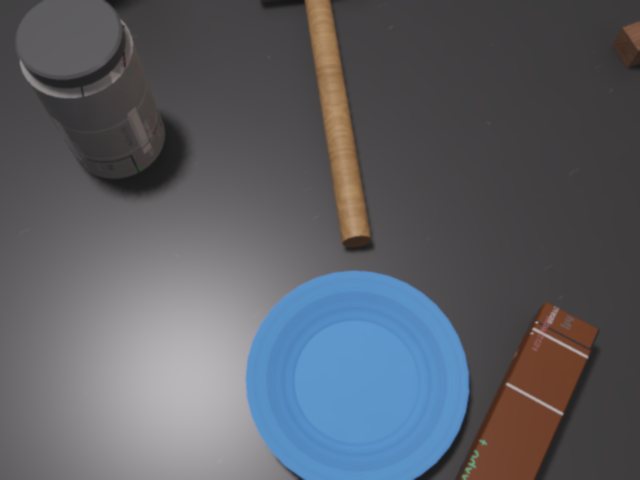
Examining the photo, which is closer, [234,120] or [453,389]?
[453,389]

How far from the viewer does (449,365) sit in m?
0.574

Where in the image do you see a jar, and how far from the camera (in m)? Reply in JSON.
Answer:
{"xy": [91, 84], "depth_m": 0.531}

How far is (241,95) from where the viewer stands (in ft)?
2.258

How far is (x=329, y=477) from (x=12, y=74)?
18.60 inches

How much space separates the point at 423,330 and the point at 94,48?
327 millimetres

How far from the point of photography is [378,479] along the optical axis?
539 millimetres

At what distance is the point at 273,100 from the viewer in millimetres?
686

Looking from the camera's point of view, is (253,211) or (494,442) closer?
(494,442)

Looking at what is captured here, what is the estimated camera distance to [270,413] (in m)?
0.560

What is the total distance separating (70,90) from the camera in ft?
1.738

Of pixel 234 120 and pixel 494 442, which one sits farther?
pixel 234 120

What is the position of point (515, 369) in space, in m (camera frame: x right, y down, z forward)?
(0.147, 0.098, 0.554)

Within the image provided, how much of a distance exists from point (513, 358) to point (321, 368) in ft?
0.505

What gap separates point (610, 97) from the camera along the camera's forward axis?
0.689 m

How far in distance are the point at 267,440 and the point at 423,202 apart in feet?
0.802

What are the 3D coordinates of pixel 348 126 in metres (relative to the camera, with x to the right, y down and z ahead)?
(0.025, -0.100, 0.649)

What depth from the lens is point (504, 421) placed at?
0.539m
